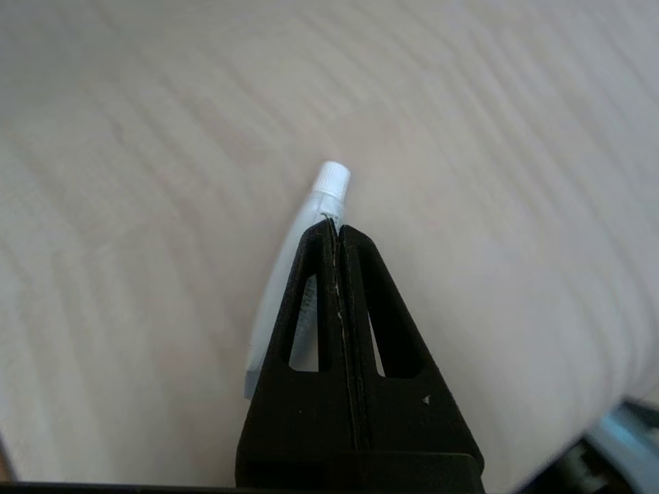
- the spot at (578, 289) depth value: 13.9 cm
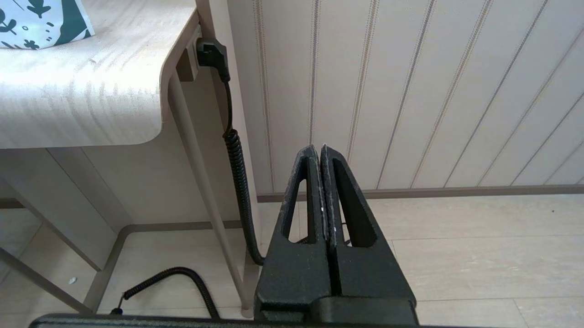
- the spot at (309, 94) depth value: 68.1 cm
